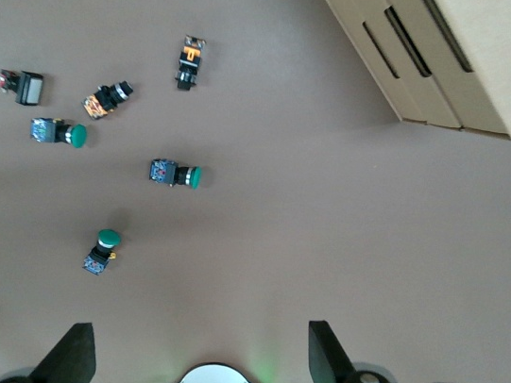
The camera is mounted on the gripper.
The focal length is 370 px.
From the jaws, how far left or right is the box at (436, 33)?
21.2 centimetres right
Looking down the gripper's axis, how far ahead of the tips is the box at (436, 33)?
Roughly 20.0 centimetres
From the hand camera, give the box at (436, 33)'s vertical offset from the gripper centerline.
19.1 centimetres up
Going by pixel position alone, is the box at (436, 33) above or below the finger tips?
Above
